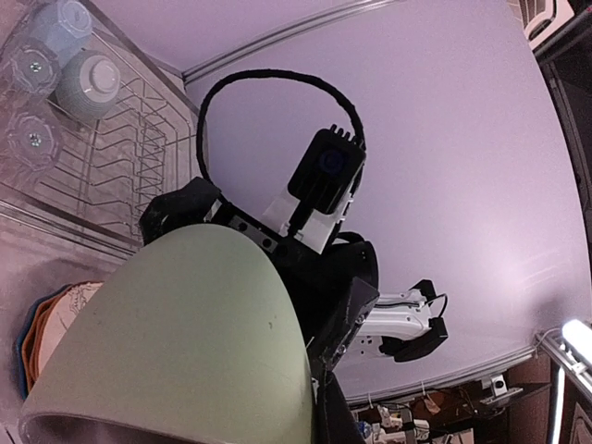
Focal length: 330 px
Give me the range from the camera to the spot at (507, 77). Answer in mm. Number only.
665
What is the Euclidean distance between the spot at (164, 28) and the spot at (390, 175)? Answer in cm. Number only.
63.1
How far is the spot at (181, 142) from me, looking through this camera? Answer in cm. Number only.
60.7
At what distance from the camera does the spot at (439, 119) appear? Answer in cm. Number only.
72.2
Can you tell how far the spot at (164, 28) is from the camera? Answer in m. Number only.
0.593
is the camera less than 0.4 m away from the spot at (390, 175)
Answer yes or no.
No
